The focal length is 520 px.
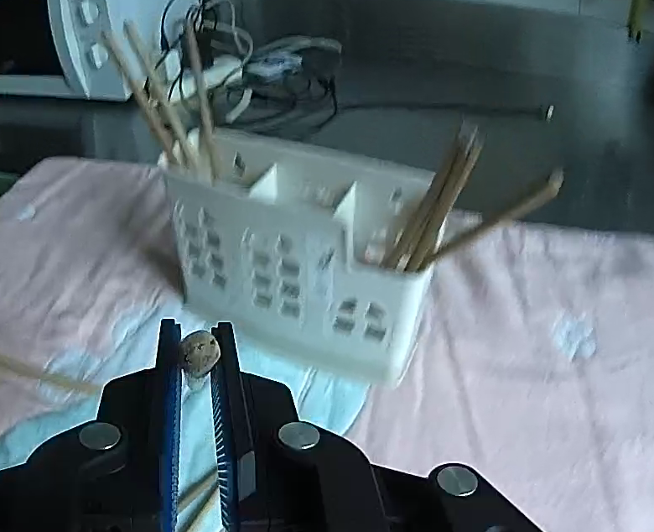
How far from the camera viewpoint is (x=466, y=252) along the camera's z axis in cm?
48.7

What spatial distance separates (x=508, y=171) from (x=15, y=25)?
32.42 inches

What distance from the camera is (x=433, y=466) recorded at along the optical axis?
13.00 inches

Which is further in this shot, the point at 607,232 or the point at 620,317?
the point at 607,232

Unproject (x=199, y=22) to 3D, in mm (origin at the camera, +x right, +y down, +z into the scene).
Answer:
(-198, -406, 774)

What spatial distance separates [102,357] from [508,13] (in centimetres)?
89.5

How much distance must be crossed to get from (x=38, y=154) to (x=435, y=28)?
29.47 inches

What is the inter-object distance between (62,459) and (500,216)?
0.748 feet

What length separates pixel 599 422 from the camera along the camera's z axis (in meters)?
0.348

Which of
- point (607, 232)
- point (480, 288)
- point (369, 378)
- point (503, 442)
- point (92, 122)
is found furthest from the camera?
point (92, 122)

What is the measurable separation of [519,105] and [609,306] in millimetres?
467

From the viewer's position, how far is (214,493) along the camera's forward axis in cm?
30.7

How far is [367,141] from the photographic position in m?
0.685

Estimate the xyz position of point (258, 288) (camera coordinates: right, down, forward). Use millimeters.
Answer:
(-48, 16, 362)

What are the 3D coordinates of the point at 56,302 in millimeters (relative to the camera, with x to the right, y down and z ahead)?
(-242, 38, 422)

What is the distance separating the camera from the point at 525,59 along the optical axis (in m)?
0.900

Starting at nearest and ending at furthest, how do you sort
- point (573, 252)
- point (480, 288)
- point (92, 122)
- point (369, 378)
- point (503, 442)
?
point (503, 442)
point (369, 378)
point (480, 288)
point (573, 252)
point (92, 122)

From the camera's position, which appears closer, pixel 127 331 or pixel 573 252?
pixel 127 331

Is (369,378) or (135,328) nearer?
(369,378)

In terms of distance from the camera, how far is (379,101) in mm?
783

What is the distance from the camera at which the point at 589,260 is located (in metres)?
0.483

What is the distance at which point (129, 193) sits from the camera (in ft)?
1.819

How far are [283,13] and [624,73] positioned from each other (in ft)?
2.333
